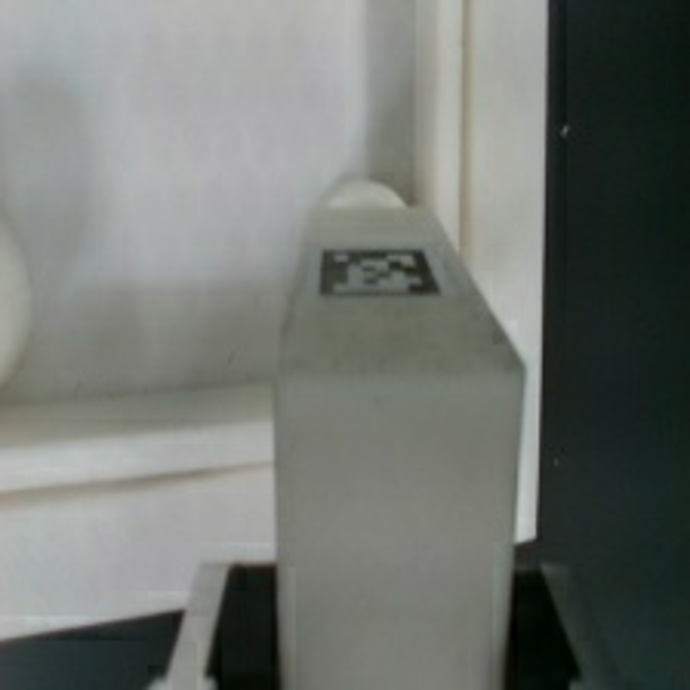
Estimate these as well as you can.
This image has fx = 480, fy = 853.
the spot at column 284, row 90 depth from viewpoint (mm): 146
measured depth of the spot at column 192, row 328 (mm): 150
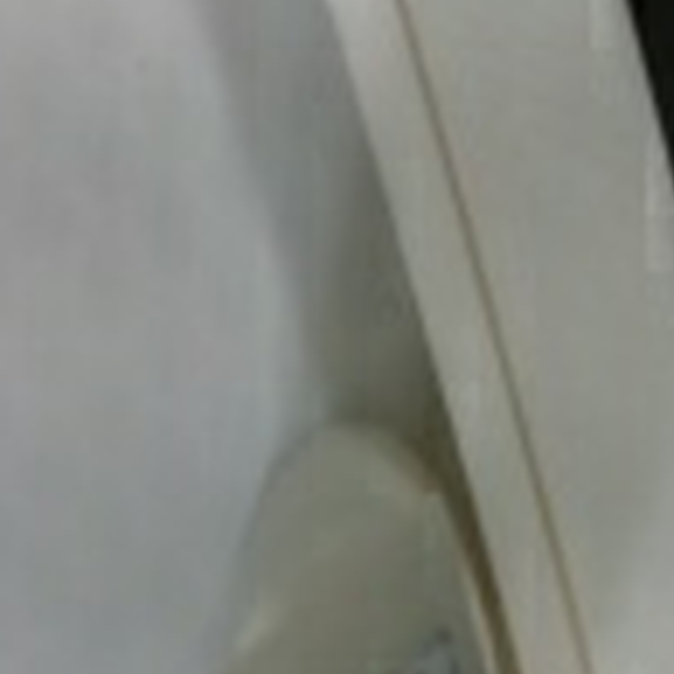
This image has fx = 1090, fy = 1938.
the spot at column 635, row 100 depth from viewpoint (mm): 122
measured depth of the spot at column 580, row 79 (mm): 122
